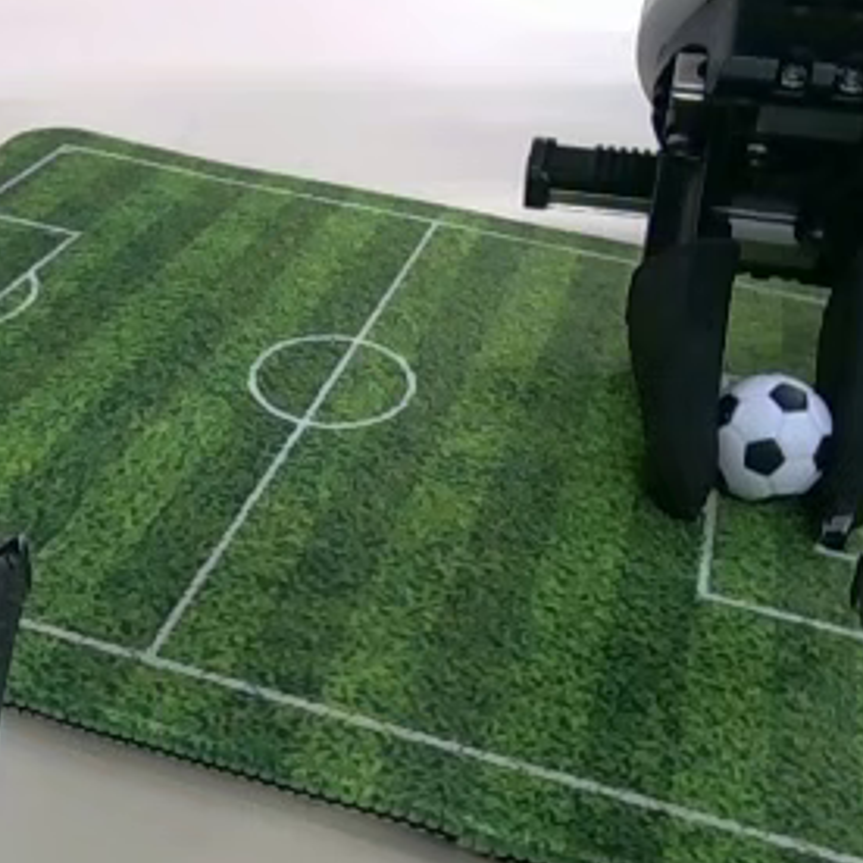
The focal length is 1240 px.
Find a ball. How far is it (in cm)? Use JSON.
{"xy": [770, 433], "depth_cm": 21.4}
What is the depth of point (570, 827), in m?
0.154
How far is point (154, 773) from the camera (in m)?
0.159
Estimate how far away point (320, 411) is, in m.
0.231
